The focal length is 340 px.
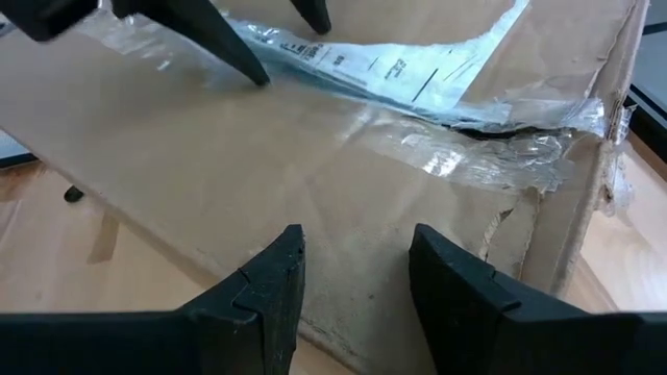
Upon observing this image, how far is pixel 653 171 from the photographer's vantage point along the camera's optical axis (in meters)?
0.252

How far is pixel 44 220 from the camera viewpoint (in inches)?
10.86

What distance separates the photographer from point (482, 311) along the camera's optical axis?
0.064m

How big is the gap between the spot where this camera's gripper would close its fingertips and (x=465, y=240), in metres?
0.035

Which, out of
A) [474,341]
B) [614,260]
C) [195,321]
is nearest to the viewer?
[195,321]

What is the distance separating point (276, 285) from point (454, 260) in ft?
0.136

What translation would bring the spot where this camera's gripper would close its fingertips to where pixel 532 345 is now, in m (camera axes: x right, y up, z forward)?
(0.020, -0.006, -0.058)

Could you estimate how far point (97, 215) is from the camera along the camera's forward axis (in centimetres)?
27.5

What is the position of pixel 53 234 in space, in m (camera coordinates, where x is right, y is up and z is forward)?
(-0.220, -0.040, 0.267)

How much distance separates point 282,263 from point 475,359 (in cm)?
4.4

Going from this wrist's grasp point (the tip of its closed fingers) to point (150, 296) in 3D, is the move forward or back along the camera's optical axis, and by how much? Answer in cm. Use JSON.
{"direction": "forward", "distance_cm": 12.3}

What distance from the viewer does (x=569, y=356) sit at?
0.144 ft

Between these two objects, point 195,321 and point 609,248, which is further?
point 609,248

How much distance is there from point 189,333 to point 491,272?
6.3 centimetres

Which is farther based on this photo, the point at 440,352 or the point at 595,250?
the point at 595,250

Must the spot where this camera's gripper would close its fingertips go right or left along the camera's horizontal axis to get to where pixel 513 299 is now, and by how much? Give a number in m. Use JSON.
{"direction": "right", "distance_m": 0.024}

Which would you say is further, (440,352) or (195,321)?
(440,352)

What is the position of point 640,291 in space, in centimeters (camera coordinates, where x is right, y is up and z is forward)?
(19.1, -6.6, 20.7)

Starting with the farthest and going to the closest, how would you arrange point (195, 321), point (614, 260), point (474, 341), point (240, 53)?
1. point (614, 260)
2. point (240, 53)
3. point (474, 341)
4. point (195, 321)

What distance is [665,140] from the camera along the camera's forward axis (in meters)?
0.258

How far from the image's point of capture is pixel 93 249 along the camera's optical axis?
0.257m

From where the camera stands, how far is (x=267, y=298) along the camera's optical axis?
0.206 feet

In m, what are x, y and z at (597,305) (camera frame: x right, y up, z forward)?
(0.163, -0.074, 0.205)

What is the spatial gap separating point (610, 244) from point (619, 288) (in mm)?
30

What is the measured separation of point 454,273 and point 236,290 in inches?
1.82

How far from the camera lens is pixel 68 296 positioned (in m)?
0.237

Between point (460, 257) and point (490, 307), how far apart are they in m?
0.021
